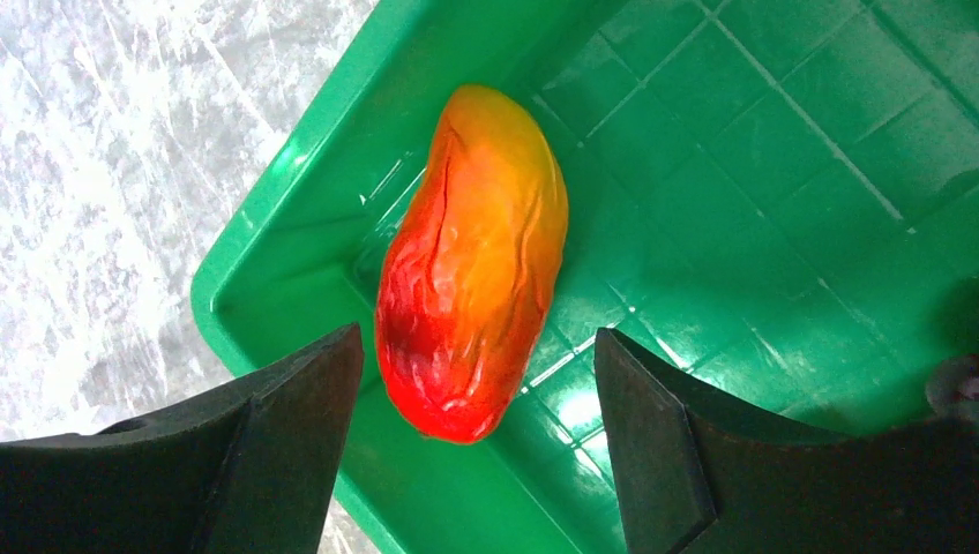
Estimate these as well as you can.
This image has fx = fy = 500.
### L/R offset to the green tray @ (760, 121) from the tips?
Just about 8.2 centimeters to the right.

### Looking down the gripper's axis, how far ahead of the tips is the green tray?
4.6 centimeters more.

